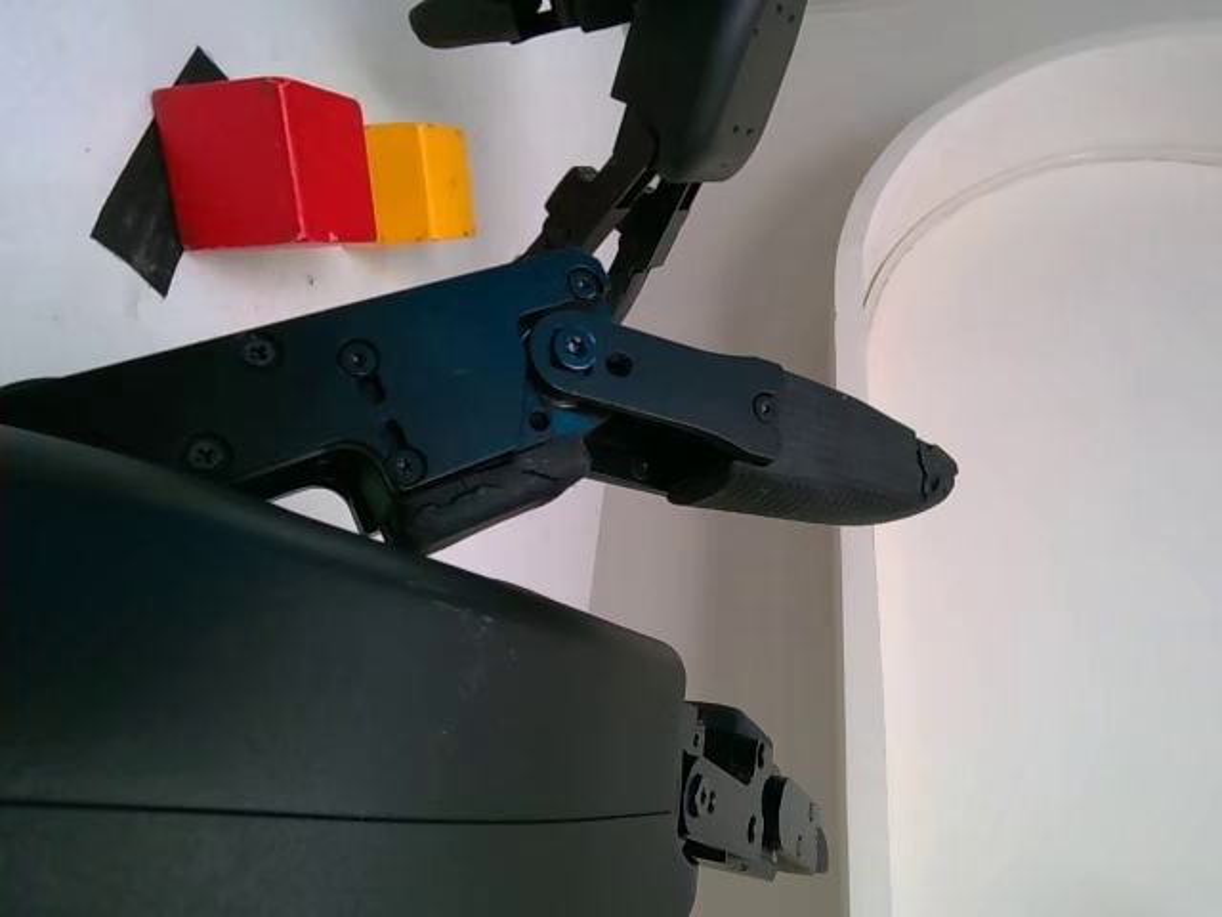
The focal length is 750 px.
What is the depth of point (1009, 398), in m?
0.658
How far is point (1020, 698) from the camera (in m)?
0.565
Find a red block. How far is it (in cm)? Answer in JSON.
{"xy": [264, 151], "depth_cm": 23.3}
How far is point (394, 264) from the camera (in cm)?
38.1
